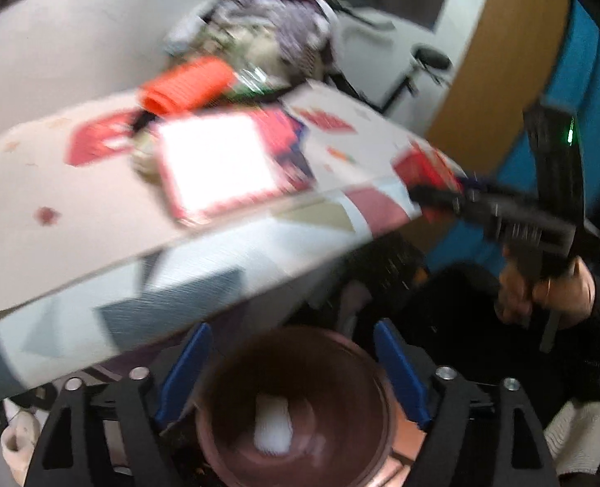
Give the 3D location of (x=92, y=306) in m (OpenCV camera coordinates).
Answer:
(-0.149, 0.044, 0.134)

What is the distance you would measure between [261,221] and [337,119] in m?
0.369

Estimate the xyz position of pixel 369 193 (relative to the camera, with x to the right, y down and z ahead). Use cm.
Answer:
(8.9, -6.5, 31.4)

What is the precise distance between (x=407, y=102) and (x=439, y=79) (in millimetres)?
335

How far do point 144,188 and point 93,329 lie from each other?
14.8 centimetres

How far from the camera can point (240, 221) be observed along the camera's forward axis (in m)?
0.223

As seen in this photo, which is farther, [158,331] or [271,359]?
[271,359]

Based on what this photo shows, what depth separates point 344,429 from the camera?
37.0 cm

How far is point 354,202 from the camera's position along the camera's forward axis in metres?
0.293

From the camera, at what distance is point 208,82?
0.252m

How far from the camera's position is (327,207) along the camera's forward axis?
27.1cm

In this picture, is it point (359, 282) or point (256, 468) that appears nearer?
point (256, 468)

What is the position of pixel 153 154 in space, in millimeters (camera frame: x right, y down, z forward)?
(-144, -90, 211)

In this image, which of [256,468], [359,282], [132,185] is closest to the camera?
[132,185]

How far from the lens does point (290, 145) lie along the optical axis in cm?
26.8

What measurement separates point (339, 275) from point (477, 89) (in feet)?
2.829

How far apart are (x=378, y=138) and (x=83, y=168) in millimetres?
504

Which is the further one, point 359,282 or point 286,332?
point 359,282

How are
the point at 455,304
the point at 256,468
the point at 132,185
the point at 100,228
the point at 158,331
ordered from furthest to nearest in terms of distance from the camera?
1. the point at 256,468
2. the point at 455,304
3. the point at 132,185
4. the point at 100,228
5. the point at 158,331

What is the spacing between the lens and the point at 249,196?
8.95 inches

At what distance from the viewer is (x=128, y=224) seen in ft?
0.609

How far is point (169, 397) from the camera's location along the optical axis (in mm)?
65

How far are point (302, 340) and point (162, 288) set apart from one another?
0.762ft
